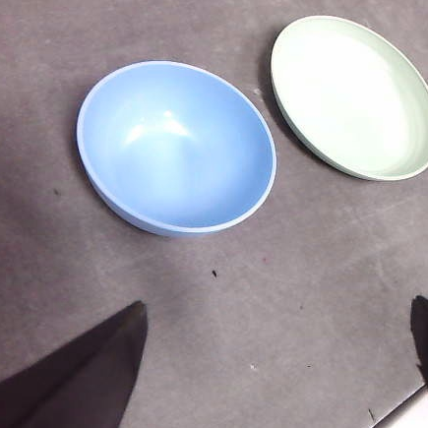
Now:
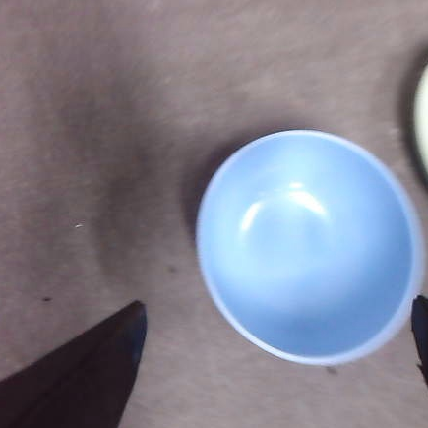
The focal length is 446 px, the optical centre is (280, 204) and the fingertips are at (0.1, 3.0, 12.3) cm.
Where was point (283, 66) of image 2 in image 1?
[156, 36]
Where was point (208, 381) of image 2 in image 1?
[97, 285]
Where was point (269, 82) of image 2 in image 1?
[143, 47]
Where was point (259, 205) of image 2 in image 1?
[134, 131]
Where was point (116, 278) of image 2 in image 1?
[0, 199]
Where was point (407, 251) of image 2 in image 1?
[267, 159]
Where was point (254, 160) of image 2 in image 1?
[124, 85]
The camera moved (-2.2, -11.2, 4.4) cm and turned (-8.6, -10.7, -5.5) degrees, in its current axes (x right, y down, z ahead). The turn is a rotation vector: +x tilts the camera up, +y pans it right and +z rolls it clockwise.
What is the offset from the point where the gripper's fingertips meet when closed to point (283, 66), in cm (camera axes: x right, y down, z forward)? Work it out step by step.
Match in image 1: (156, 36)
Lens distortion: small
Without the rotation = (156, 36) rotated by (8.6, 10.7, 5.5) degrees = (257, -47)
Disparity in y = -47 - 66 = -113 px
Pixels from centre = -47 - 204 = -251 px
Depth = (focal length * move down - pixels from centre * move ahead) / disparity = (446 * (-11.2) - (-251) * 4.4) / (-113) = (-4995.2 - (-1104.4)) / (-113) = -3890.8 / (-113) = 34.4 cm
Right of the camera = (x - centre x) * depth / focal length = (283 - 280) * 34.4 / 446 = 0.2 cm
Down from the camera = (y - centre y) * depth / focal length = (66 - 204) * 34.4 / 446 = -10.6 cm
From the fingertips = (right, down, depth) - fingertips = (0.2, -10.6, 34.4) - (0.1, 3.0, 12.3) = (0.1, -13.6, 22.1) cm
Would closing now pinch that exact spot? no
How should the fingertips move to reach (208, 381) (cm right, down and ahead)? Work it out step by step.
Match in image 1: (97, 285)
Lens distortion: small
Without the rotation = (97, 285) rotated by (8.6, 10.7, 5.5) degrees = (187, 202)
Disparity in y = 202 - 381 = -179 px
Pixels from centre = 202 - 204 = -2 px
Depth = (focal length * move down - pixels from centre * move ahead) / disparity = (446 * (-11.2) - (-2) * 4.4) / (-179) = (-4995.2 - (-8.8)) / (-179) = -4986.4 / (-179) = 27.9 cm
Right of the camera = (x - centre x) * depth / focal length = (208 - 280) * 27.9 / 446 = -4.5 cm
Down from the camera = (y - centre y) * depth / focal length = (381 - 204) * 27.9 / 446 = 11.1 cm
From the fingertips = (right, down, depth) - fingertips = (-4.5, 11.1, 27.9) - (0.1, 3.0, 12.3) = (-4.6, 8.1, 15.6) cm
Would closing now pinch that exact spot? no
